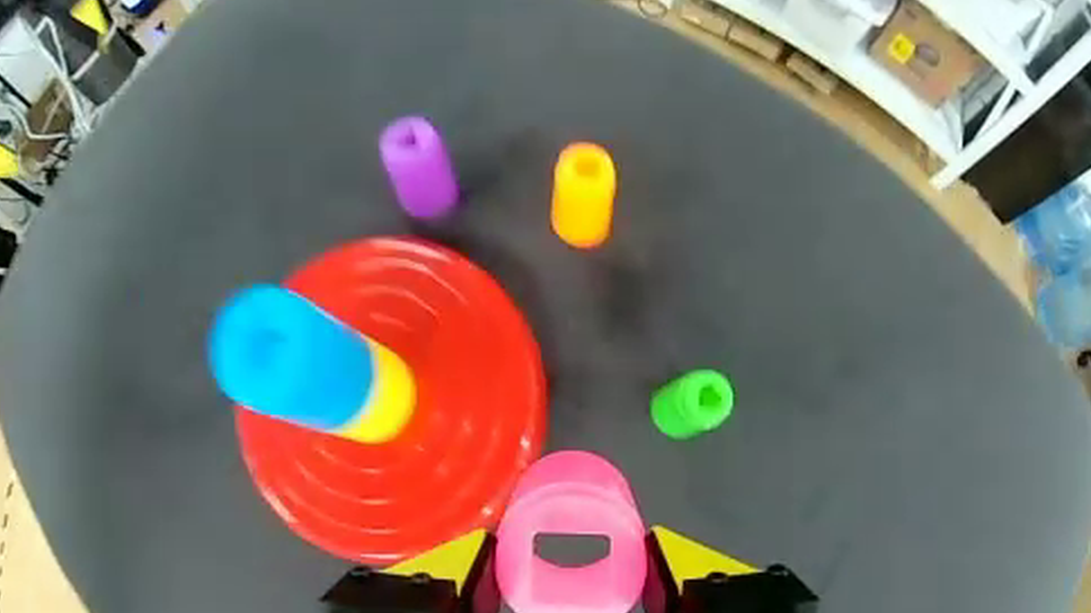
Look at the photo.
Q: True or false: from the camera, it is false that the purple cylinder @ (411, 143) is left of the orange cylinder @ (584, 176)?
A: False
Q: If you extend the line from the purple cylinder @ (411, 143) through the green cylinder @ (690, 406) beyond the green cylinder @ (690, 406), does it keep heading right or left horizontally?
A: Right
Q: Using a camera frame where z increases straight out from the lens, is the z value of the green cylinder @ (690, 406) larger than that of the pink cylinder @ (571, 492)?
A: Yes
